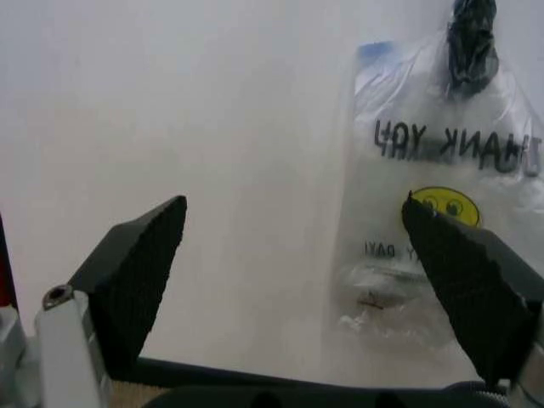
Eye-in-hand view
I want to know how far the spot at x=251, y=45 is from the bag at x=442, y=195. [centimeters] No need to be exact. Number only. 35
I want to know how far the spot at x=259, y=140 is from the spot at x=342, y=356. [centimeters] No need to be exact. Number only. 36
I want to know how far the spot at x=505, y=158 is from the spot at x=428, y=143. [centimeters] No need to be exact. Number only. 10
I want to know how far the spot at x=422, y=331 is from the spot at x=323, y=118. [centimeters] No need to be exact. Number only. 31
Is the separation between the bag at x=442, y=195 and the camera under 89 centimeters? yes
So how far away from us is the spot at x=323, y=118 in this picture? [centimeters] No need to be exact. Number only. 45
